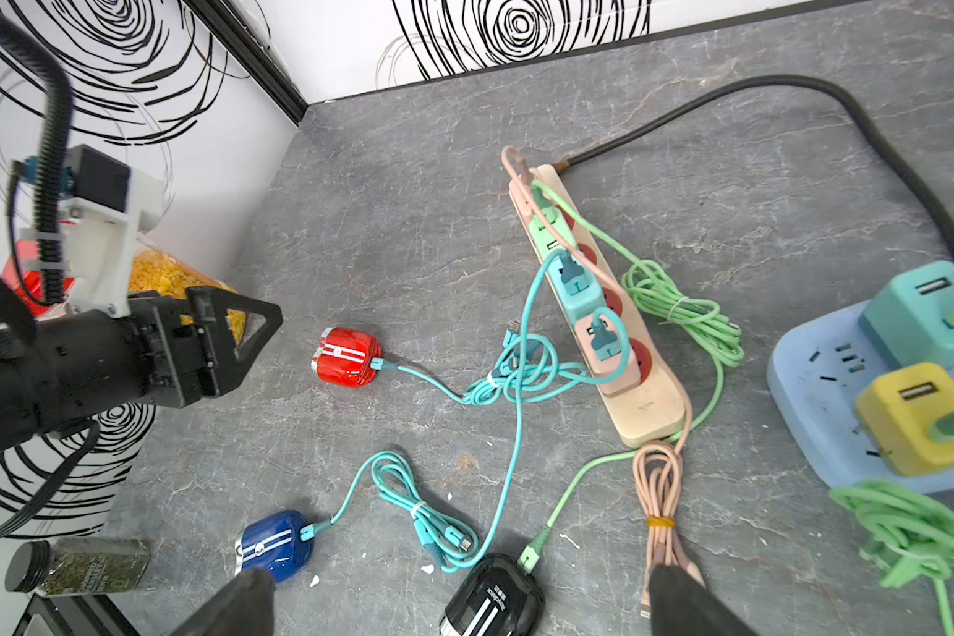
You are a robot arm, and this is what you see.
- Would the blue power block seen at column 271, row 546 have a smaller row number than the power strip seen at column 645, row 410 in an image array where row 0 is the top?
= no
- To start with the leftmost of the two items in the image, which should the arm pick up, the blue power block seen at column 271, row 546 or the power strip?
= the blue power block
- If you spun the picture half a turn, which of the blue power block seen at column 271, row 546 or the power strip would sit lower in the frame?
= the power strip
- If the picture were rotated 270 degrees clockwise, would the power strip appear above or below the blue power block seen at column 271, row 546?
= above
